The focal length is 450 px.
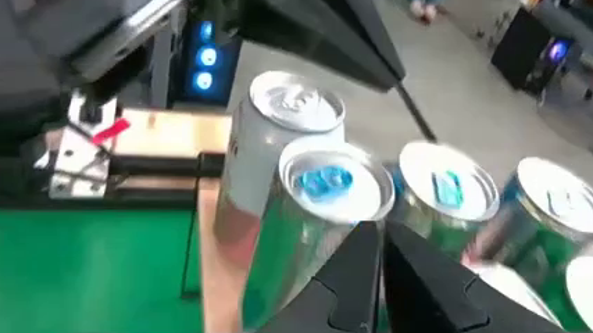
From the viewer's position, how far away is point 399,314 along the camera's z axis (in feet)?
0.28

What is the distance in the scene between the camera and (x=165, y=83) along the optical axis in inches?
63.72

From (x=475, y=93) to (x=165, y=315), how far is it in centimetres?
283.9

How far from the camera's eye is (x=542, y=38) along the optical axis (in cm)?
282.0

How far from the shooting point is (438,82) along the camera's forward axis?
2856mm

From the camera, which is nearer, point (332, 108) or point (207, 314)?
point (332, 108)

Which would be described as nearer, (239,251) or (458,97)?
(239,251)

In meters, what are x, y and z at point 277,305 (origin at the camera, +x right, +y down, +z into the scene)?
(-0.008, 0.065, 0.214)

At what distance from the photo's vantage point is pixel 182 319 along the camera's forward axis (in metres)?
0.43

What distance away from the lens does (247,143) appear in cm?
24.4

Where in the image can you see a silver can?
(264, 182)

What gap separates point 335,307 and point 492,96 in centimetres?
315.4

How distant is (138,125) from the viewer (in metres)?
0.62

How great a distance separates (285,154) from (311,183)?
19 millimetres

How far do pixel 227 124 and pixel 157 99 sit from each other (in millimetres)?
1076

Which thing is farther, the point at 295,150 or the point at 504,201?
the point at 504,201

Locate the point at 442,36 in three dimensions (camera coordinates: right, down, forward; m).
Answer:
(1.167, -1.038, 3.486)

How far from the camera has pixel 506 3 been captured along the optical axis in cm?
455.7
